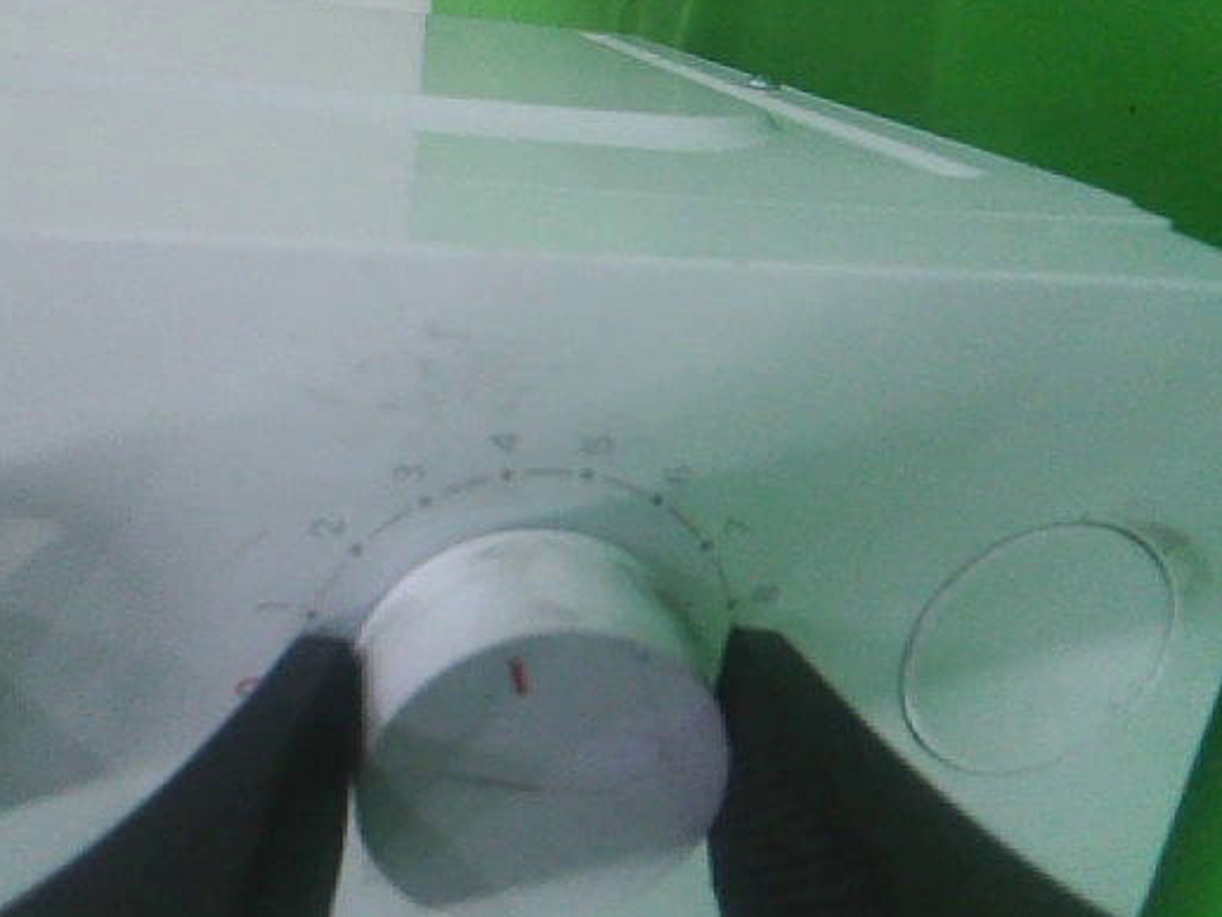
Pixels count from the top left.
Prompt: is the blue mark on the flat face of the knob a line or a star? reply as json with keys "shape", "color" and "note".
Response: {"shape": "line", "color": "red", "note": "the mark is red, not blue"}

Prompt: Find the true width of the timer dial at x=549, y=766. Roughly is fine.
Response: about 3 cm

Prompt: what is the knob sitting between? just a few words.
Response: two dark gripper fingers

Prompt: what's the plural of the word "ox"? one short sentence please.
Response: the plural of "ox" is "oxen".

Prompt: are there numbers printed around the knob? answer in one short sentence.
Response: yes, there are numbers printed in an arc around it.

